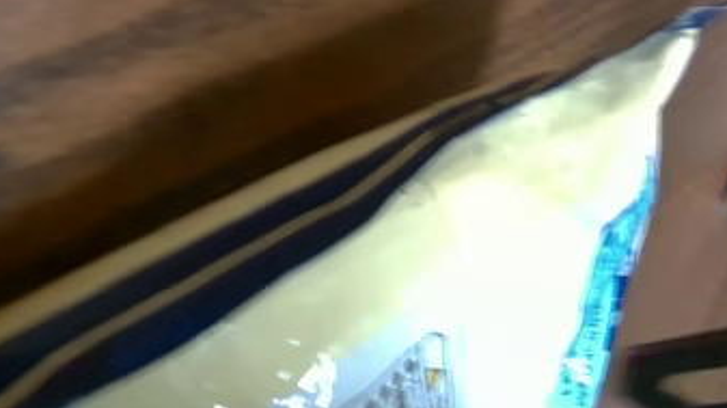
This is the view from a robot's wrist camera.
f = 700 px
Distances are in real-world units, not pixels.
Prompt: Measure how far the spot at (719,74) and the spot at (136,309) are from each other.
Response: 33.7 cm

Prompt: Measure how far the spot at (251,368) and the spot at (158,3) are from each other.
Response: 4.4 cm

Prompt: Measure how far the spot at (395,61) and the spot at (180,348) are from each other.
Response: 6.8 cm

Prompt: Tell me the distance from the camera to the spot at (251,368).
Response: 8.3 cm

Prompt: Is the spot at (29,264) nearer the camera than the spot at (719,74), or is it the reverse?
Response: The spot at (29,264)

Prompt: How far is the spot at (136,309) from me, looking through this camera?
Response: 7.9 cm

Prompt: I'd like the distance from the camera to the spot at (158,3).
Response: 8.0 cm

